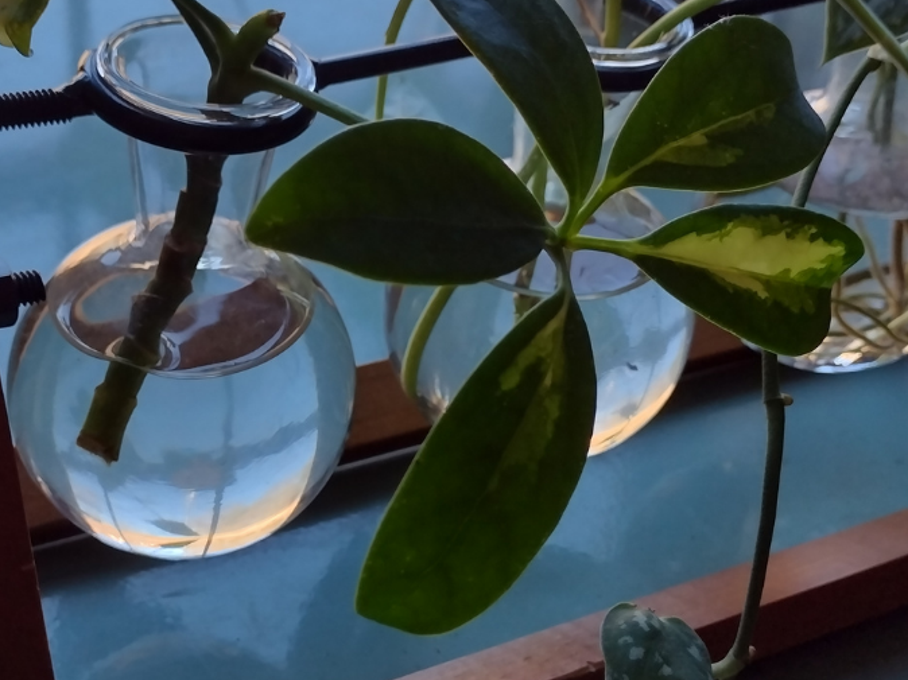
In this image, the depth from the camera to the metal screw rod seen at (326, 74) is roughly 38 cm.
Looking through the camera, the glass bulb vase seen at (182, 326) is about 40 cm away.
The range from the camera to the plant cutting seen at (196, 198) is 36 cm.
